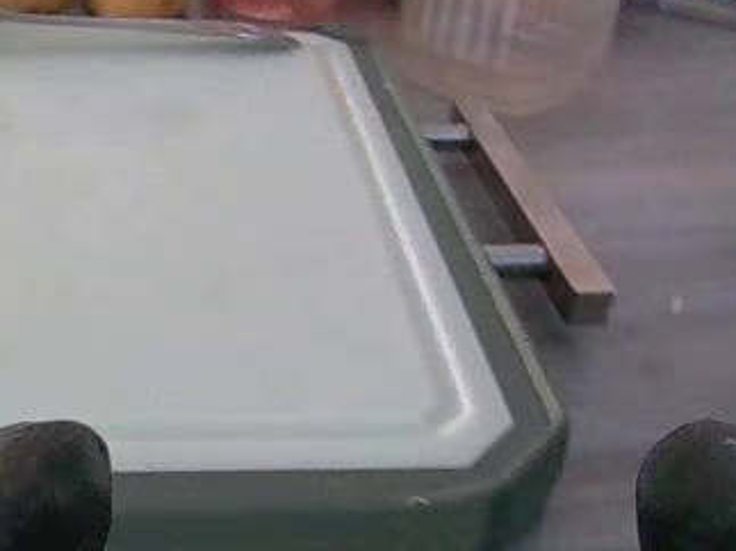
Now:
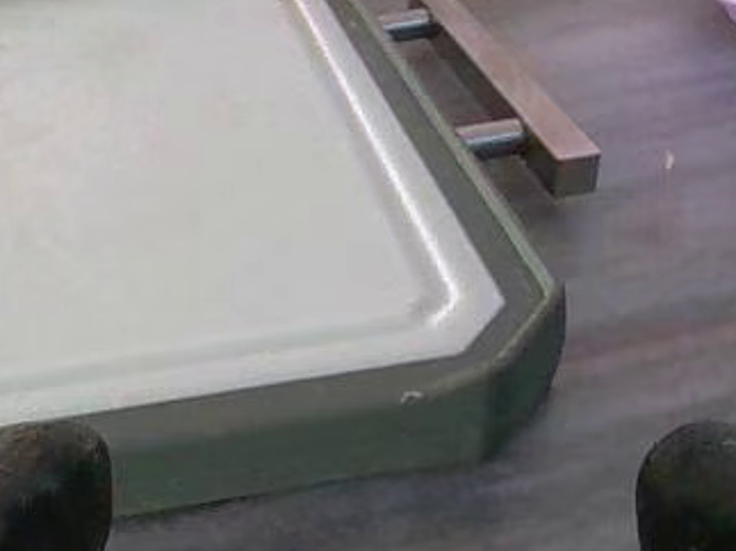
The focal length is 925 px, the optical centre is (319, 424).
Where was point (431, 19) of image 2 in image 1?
[470, 135]
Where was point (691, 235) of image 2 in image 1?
[690, 380]
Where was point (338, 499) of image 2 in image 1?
out of view
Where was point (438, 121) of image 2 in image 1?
[467, 236]
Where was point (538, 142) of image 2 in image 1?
[558, 271]
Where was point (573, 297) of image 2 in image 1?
[575, 425]
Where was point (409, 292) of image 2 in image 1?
[423, 399]
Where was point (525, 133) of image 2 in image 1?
[547, 260]
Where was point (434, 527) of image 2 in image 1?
out of view
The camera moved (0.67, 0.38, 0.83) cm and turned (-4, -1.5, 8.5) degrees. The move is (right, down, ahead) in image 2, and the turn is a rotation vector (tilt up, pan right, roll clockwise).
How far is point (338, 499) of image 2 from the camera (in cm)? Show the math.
In image 1: out of view, so can't triangulate
Depth ~ 15.6 cm
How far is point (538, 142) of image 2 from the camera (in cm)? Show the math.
In image 1: (558, 271)
Lens distortion: small
With the camera's turn undone = (558, 271) rotated by (4, 1.5, -8.5) degrees = (557, 166)
Parallax in y = 166 - 142 = 24 px
Pixels from centre = 166 - 424 = -258 px
Depth = (focal length * move down - pixels from centre * move ahead) / parallax = (925 * 0.38 - (-258) * 0.83) / 24 = (351.5 - (-214.14)) / 24 = 565.64 / 24 = 23.6 cm
